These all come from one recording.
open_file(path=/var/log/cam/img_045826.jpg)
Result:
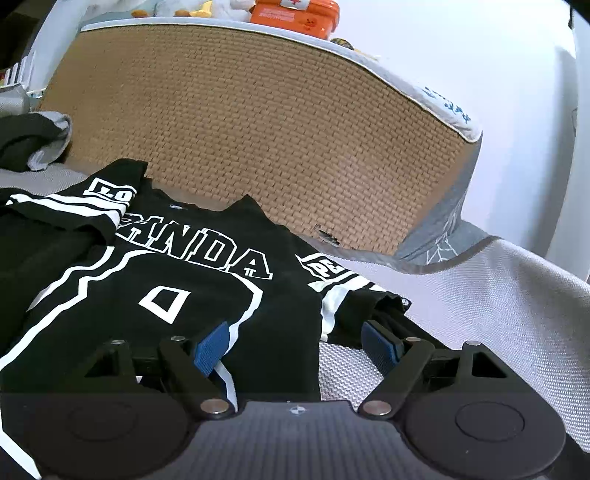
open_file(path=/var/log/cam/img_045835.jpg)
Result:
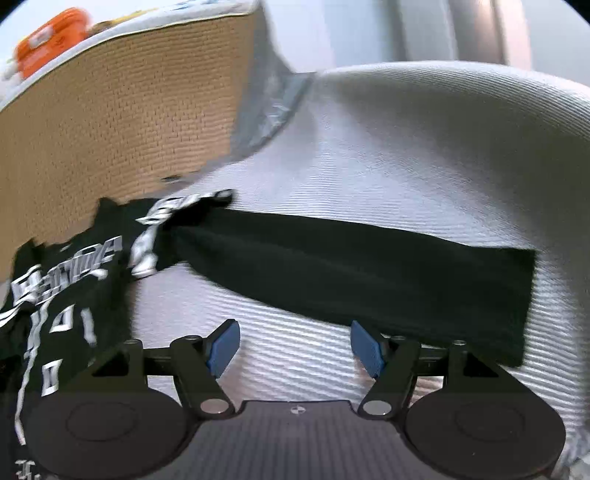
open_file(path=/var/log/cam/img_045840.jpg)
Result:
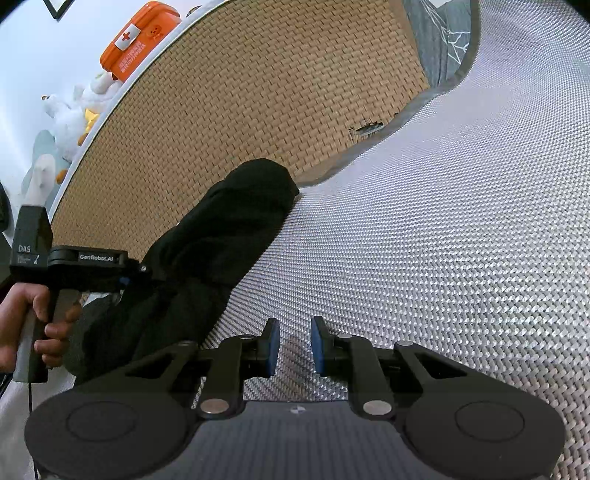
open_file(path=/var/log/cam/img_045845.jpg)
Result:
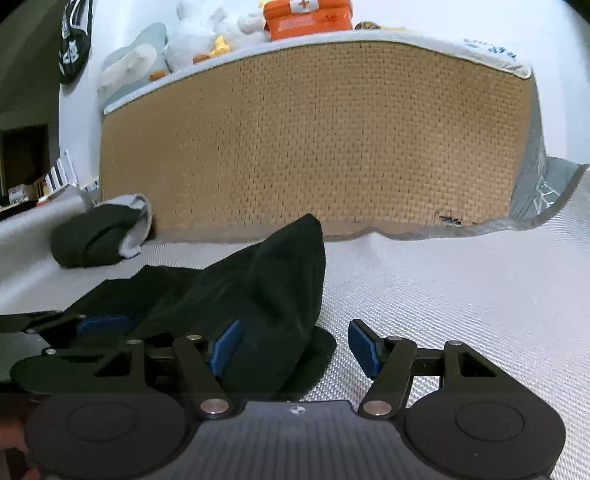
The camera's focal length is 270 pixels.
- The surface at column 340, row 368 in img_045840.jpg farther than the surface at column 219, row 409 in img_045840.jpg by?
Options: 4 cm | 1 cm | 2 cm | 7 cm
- 4 cm
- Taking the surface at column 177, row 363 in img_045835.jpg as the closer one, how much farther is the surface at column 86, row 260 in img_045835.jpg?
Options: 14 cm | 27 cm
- 27 cm
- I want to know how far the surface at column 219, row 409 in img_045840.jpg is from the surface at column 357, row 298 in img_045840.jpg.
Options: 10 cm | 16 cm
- 10 cm
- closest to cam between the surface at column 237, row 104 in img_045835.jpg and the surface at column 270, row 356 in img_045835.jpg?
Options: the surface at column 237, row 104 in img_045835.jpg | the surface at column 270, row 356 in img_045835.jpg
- the surface at column 270, row 356 in img_045835.jpg
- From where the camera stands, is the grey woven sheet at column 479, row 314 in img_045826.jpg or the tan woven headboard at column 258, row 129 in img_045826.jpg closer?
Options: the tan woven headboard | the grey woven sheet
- the grey woven sheet
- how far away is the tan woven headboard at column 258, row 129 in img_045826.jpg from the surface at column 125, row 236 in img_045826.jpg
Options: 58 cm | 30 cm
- 30 cm
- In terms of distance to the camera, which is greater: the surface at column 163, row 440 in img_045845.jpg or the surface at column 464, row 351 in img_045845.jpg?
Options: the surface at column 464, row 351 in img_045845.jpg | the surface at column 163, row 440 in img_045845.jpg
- the surface at column 464, row 351 in img_045845.jpg
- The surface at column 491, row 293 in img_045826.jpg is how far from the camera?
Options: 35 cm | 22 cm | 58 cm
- 35 cm
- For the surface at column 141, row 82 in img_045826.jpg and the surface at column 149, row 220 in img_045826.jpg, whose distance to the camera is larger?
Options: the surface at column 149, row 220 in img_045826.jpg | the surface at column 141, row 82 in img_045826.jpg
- the surface at column 141, row 82 in img_045826.jpg
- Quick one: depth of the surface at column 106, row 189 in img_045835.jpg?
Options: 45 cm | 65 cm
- 45 cm
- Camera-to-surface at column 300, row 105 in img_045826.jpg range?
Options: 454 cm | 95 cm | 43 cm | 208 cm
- 43 cm
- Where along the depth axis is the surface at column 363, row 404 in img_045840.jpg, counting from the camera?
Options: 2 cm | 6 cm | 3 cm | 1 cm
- 6 cm
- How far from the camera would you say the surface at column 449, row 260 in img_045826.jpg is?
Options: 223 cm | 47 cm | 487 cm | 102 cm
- 47 cm
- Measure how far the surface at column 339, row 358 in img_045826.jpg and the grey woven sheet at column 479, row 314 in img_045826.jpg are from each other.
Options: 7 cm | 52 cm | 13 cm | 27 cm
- 27 cm
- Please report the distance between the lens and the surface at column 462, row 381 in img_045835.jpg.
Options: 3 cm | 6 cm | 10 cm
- 6 cm
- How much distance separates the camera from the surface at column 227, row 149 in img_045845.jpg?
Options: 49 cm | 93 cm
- 49 cm
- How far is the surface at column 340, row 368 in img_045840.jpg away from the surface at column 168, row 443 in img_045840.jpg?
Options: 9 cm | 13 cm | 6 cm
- 6 cm
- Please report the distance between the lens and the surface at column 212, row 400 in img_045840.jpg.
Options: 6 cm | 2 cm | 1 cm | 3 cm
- 6 cm
